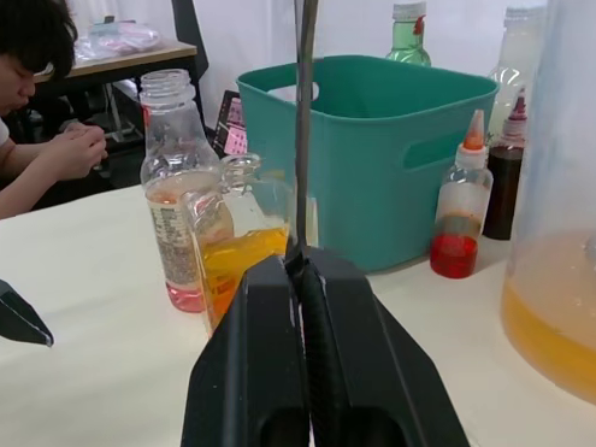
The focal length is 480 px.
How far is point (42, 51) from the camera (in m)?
0.817
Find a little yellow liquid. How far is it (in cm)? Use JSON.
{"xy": [226, 259], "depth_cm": 34.4}
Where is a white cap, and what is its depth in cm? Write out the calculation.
Location: (411, 7)
Endpoints: (394, 9), (425, 9)
Size in the image = 425 - 394 = 31 px
Actual size ~ 4.0 cm
Depth = focal length * actual size / size in the image = 480 * 4.0 / 31 = 61.9 cm
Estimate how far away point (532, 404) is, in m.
0.307
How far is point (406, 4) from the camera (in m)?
0.602
